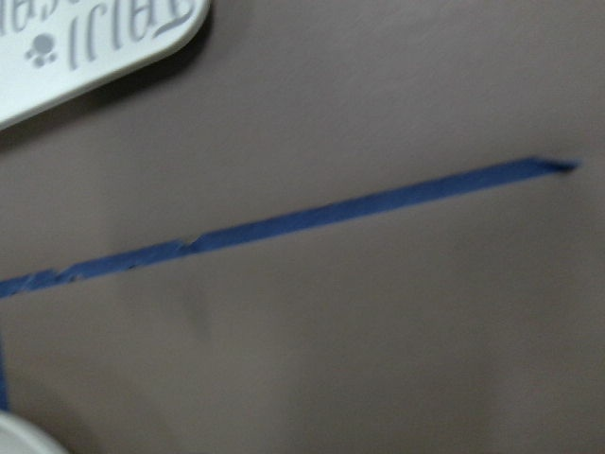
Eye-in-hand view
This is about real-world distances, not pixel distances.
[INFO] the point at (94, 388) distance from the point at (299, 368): 0.118 meters.
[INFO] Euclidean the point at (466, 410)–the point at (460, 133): 0.130 meters.
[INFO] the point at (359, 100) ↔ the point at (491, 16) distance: 0.071 meters.
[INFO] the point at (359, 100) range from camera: 0.217 meters.
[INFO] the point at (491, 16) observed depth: 0.205 meters.
